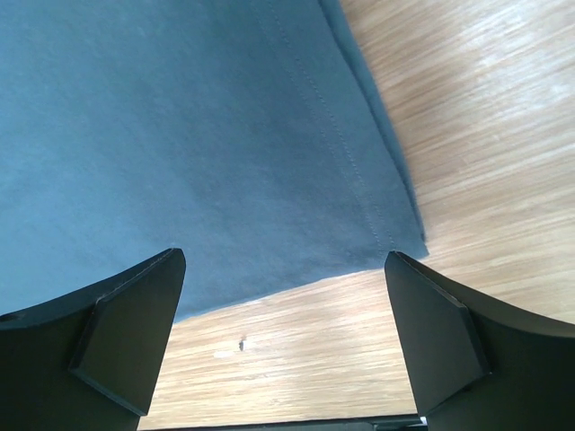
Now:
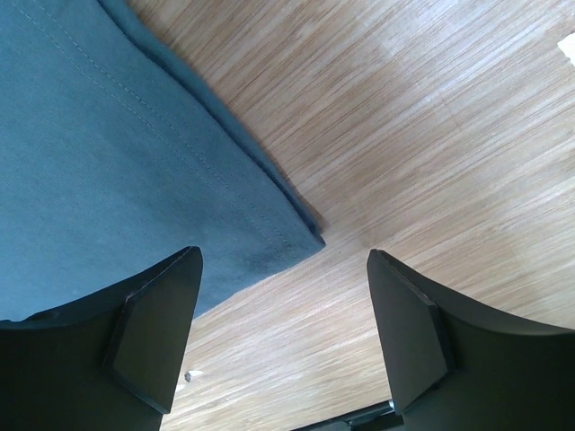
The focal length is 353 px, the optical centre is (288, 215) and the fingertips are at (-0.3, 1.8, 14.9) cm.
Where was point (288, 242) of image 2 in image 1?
[395, 244]
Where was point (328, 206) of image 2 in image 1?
[441, 220]
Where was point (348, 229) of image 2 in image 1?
[450, 245]
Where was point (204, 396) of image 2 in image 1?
[247, 367]
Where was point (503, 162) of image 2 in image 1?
out of view
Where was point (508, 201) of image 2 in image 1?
out of view
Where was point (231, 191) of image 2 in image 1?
[362, 186]
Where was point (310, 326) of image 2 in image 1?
[377, 325]
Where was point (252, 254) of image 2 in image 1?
[354, 247]
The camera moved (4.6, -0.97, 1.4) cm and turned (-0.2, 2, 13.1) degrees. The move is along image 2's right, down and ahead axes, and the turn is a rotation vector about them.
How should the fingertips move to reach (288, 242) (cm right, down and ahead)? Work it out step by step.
Match in image 1: (395, 244)
Lens distortion: small
Corrected for the turn = (395, 244) rotated by (0.2, -2, -13.1) degrees = (385, 219)
Parallax in x = 385 − 288 = 97 px
Pixels from centre = 385 − 288 = 97 px
Depth = (focal length × move right − pixels from centre × move ahead) / parallax = (353 × 4.6 − 97 × 1.4) / 97 = (1623.8 − 135.8) / 97 = 1488 / 97 = 15.3 cm
Right of the camera = (x − centre x) × depth / focal length = (288 − 288) × 15.3 / 353 = 0.0 cm
Down from the camera = (y − centre y) × depth / focal length = (242 − 215) × 15.3 / 353 = 1.2 cm
From the fingertips = (right, down, depth) − fingertips = (0.0, 1.2, 15.3) − (-0.3, 1.8, 14.9) = (0.3, -0.6, 0.4) cm
Between the fingers? maybe
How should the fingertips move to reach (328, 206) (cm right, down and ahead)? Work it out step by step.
Match in image 1: (441, 220)
Lens distortion: small
Corrected for the turn = (441, 220) rotated by (0.2, -2, -13.1) degrees = (424, 186)
Parallax in x = 424 − 328 = 96 px
Pixels from centre = 424 − 288 = 136 px
Depth = (focal length × move right − pixels from centre × move ahead) / parallax = (353 × 4.6 − 136 × 1.4) / 96 = (1623.8 − 190.4) / 96 = 1433.4 / 96 = 14.9 cm
Right of the camera = (x − centre x) × depth / focal length = (328 − 288) × 14.9 / 353 = 1.7 cm
Down from the camera = (y − centre y) × depth / focal length = (206 − 215) × 14.9 / 353 = -0.4 cm
From the fingertips = (right, down, depth) − fingertips = (1.7, -0.4, 14.9) − (-0.3, 1.8, 14.9) = (2.0, -2.2, 0.0) cm
Between the fingers? no
